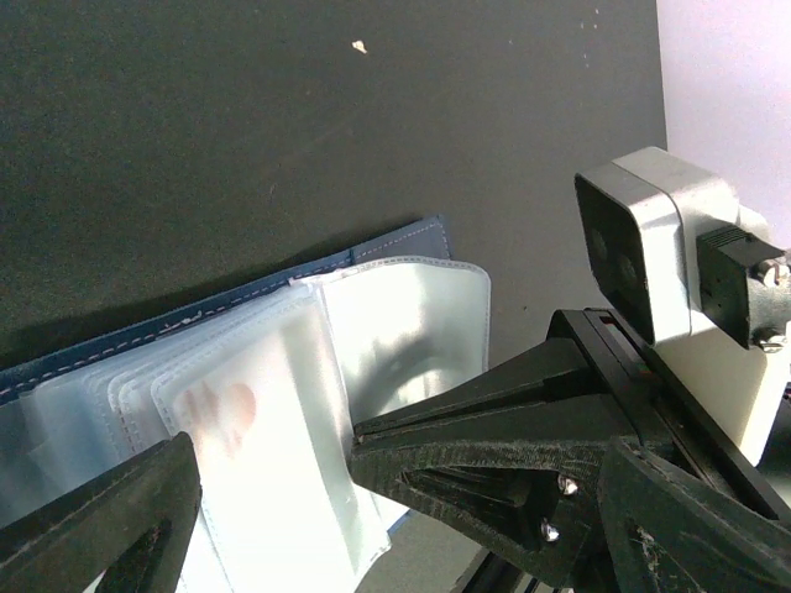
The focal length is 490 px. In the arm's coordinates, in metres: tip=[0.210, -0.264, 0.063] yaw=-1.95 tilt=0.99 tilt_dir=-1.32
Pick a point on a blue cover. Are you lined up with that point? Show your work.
Blue cover: pixel (424, 237)
Where the gripper would land, going straight down: (273, 438)
Offset right in the image ≈ 0.079 m
Offset up in the image ≈ 0.065 m
Image right, in the arm's axes = (cos(yaw), sin(yaw)) = (cos(-1.95), sin(-1.95)) = (-0.370, -0.929)
Image up, in the arm's axes = (-sin(yaw), cos(yaw)) = (0.929, -0.370)
Move = offset right × image right + offset up × image up = 0.079 × (-0.370, -0.929) + 0.065 × (0.929, -0.370) = (0.031, -0.097) m
Target = tip + move = (0.210, -0.264) + (0.031, -0.097) = (0.241, -0.361) m
Length of the move = √(0.031² + (-0.097)²) = 0.102 m
Lined up (within 0.02 m)? 0.102 ≥ 0.02, so no
